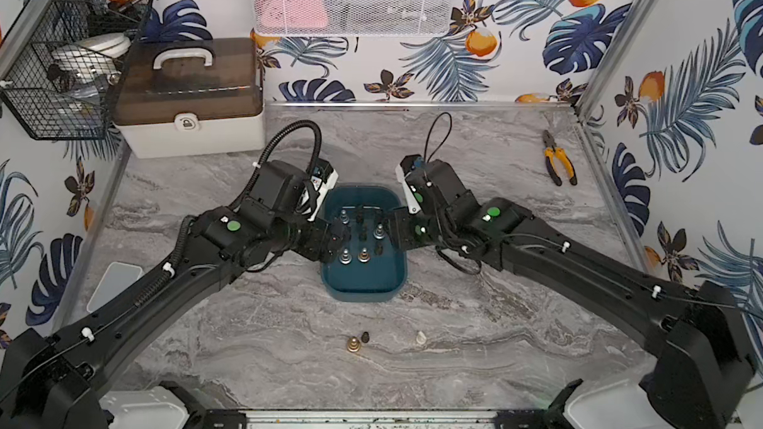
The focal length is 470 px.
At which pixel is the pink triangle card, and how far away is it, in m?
(297, 4), 0.889 m
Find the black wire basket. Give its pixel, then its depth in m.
(57, 68), 0.853 m
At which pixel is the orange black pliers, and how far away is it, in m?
(553, 154), 1.134 m
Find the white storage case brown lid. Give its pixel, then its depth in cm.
(185, 96), 104.1 cm
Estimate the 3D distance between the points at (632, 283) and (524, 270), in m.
0.11
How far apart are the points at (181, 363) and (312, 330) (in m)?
0.24
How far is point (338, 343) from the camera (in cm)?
86.2
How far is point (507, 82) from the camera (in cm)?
122.7
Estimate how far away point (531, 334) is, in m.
0.87
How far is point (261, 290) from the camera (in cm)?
92.8
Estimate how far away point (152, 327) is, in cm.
55.7
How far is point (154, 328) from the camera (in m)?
0.55
